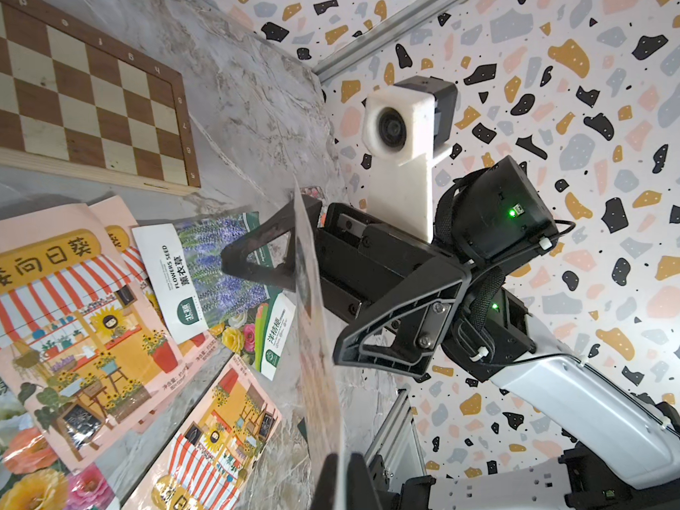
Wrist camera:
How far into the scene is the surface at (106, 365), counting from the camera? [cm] 27.3 cm
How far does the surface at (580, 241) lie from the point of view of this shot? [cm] 64.0 cm
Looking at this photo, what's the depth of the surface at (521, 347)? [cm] 27.2 cm
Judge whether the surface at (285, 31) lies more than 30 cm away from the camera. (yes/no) yes
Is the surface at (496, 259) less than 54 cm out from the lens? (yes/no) yes
